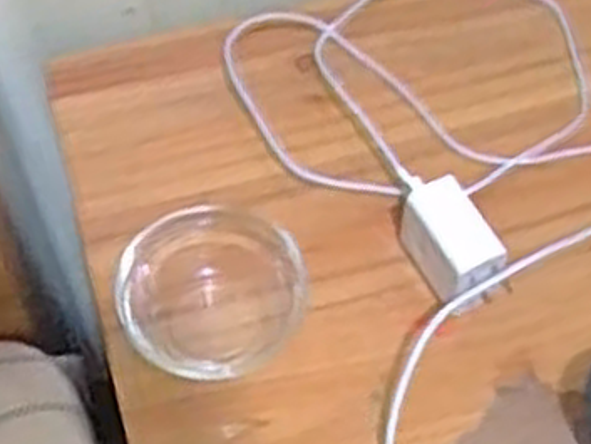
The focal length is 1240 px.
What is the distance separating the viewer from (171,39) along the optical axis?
709mm

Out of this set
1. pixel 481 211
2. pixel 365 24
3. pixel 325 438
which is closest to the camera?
pixel 325 438

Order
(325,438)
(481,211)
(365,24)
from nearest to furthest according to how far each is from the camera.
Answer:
1. (325,438)
2. (481,211)
3. (365,24)

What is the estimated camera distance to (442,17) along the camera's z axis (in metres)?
0.72

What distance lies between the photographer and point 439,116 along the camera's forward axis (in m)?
0.69

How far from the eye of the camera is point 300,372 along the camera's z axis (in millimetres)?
601

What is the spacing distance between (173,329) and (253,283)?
0.04 metres

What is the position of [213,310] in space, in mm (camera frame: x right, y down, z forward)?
(-40, 44, 617)

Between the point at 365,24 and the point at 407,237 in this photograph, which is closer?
the point at 407,237

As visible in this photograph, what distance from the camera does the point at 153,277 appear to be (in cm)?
61.5

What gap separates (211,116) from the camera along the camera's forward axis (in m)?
0.68

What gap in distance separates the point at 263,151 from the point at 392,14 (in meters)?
0.12

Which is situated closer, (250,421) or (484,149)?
(250,421)

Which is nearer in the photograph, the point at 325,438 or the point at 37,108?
the point at 325,438

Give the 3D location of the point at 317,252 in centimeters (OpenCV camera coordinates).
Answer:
(1.1, 1.6, 64.0)

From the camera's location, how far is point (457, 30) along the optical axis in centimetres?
71.4

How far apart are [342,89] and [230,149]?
72 mm

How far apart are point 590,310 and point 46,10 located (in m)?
0.34

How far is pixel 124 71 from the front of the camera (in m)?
0.70

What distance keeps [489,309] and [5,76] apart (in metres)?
0.31

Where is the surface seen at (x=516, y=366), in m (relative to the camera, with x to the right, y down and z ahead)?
(0.108, 0.070, 0.600)

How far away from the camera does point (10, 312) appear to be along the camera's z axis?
0.63 m

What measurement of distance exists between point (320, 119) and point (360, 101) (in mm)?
27
